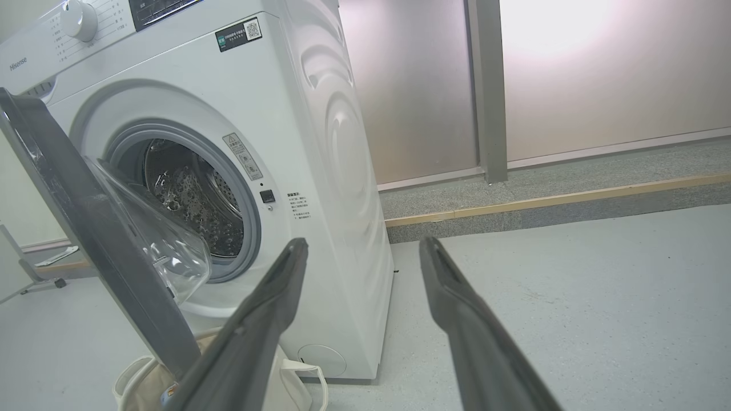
Distance of the spot at pixel x=204, y=79 relative to the machine at x=320, y=143? Reply in plain English.
Answer: 19.6 cm
If I'm looking through this camera, how far away is the machine at x=320, y=143? Reply in plain English.
Answer: Its depth is about 48.3 cm.
what depth is the spot at pixel x=634, y=73 at
Reply in plain English.
Answer: Close to 108.3 cm.
the camera and the spot at pixel x=480, y=97 more than 60 cm apart? (Y/N)
Answer: Y
The spot at pixel x=204, y=79 closer than the spot at pixel x=458, y=253? (Y/N)
Answer: Y
What is the distance between the camera and the spot at pixel x=607, y=84? Reply in plain English.
Answer: Maybe 111.7 cm.
